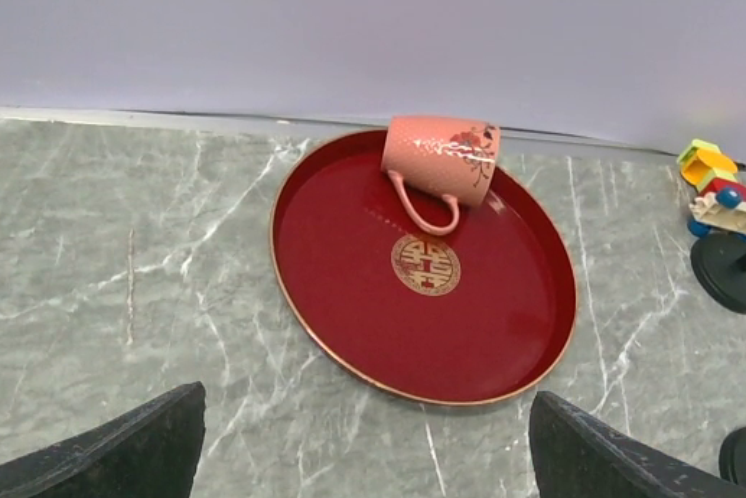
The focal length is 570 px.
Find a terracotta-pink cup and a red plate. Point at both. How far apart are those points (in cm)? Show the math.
Terracotta-pink cup: at (443, 156), depth ≈ 52.6 cm
Red plate: at (459, 318), depth ≈ 52.6 cm
Gap in the image plane ≈ 15.1 cm
Depth gap = 52.6 − 52.6 = 0.0 cm
Distance = √(gap in the image plane² + depth gap²) = √(15.1² + 0.0²) = 15.1 cm
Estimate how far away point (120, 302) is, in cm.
43.9
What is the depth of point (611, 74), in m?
0.643
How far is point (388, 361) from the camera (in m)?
0.482
